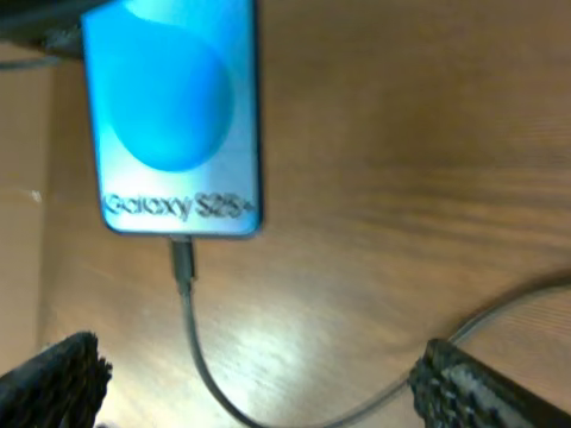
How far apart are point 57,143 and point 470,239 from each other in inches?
30.48

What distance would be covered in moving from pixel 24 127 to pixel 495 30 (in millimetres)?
827

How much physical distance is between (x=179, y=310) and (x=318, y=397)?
0.626 feet

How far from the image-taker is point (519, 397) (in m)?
0.064

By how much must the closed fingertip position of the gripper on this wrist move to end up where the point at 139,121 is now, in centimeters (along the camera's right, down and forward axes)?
(-5.5, -7.3, 6.1)

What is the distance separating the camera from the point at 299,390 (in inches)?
11.40

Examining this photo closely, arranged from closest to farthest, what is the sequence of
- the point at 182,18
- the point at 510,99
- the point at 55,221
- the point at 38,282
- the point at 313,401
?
the point at 182,18, the point at 510,99, the point at 313,401, the point at 55,221, the point at 38,282

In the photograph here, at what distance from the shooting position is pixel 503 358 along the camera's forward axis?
199 millimetres

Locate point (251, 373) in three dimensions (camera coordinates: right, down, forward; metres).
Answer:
(-0.029, 0.136, 0.326)

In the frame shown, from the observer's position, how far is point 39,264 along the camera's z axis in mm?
780

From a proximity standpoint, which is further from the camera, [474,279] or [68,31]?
[474,279]

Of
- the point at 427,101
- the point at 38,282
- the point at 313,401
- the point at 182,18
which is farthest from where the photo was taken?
the point at 38,282

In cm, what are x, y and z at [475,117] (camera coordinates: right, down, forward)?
(10.2, -5.2, 21.4)

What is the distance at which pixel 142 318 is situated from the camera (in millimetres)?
464

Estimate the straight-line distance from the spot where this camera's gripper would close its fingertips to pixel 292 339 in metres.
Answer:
0.211

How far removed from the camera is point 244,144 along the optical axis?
15.3 centimetres

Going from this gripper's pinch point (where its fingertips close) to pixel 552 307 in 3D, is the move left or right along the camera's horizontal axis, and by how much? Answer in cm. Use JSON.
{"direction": "right", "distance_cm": 13.1}

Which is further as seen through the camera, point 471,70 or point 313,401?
point 313,401

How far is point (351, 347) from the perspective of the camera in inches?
10.24

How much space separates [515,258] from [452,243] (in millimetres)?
31

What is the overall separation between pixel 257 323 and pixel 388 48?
230 millimetres

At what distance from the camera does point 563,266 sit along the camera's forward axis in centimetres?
18.5

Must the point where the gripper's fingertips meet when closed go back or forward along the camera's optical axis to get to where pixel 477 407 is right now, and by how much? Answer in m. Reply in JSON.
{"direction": "back", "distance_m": 0.023}

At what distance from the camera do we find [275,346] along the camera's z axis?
0.308 meters

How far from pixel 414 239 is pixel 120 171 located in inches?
6.59

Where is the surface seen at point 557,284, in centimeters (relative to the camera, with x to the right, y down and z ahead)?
(12.6, 3.3, 18.6)
